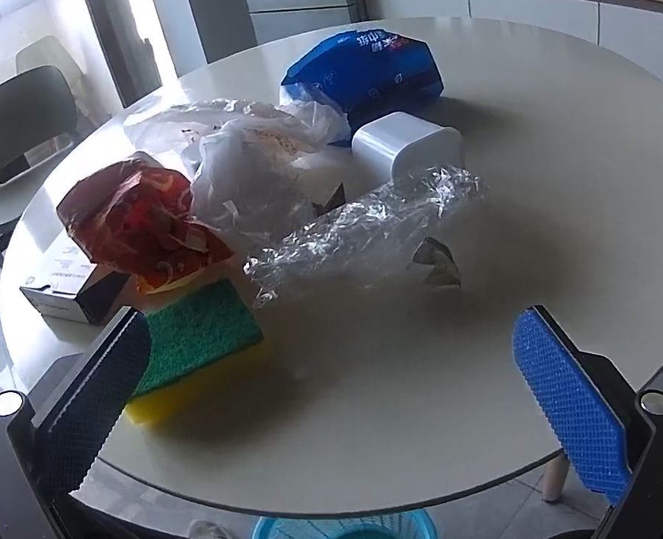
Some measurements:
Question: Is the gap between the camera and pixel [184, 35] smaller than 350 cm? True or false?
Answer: true

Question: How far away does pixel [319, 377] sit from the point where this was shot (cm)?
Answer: roughly 23.8 cm

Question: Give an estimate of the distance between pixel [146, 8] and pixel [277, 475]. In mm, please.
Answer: roughly 2259 mm

